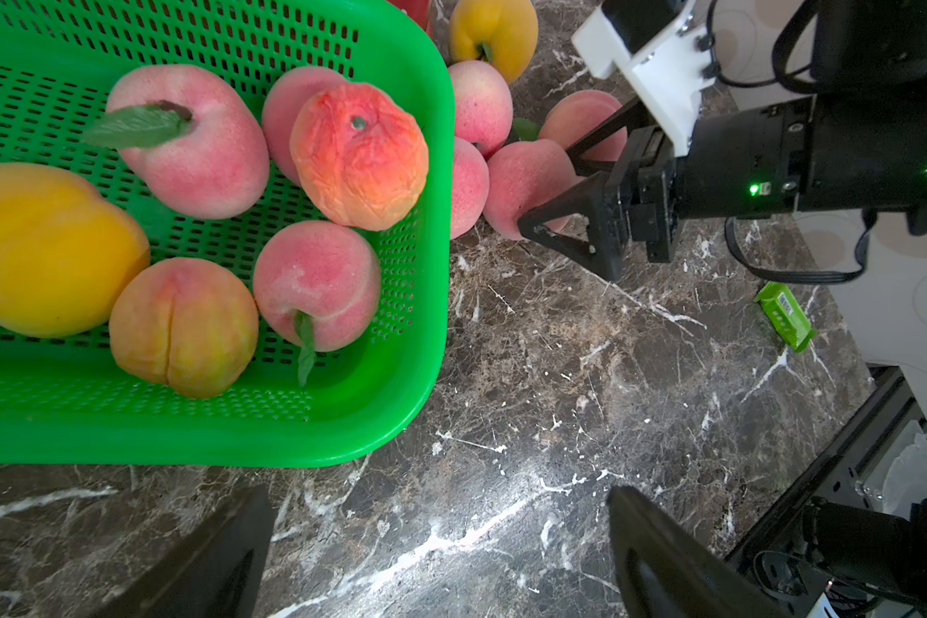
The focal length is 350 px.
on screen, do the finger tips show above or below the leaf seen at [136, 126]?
Below.
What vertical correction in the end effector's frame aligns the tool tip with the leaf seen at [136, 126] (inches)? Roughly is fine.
Up 3 in.
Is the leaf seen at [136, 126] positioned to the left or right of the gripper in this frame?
Left.
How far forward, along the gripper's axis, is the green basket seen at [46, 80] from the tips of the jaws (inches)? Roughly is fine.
Approximately 9 in.
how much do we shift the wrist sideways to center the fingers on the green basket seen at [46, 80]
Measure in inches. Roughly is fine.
Left 11 in.
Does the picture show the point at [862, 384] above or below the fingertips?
Above.
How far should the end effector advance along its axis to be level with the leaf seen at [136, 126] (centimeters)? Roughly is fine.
Approximately 14 cm.
